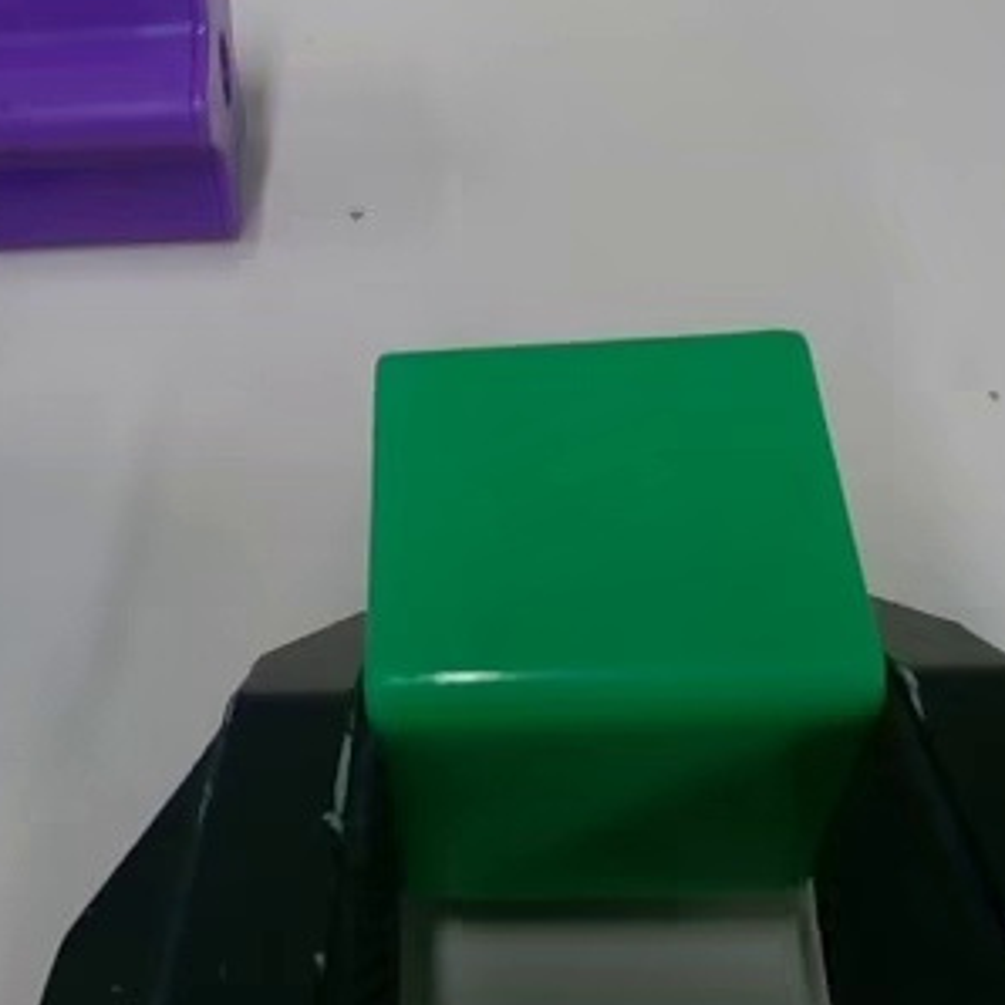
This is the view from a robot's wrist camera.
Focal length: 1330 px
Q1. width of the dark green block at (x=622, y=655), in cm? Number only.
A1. 2.9

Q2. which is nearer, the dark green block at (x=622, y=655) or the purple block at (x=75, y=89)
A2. dark green block

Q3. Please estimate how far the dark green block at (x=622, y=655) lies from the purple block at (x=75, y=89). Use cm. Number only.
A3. 9.5

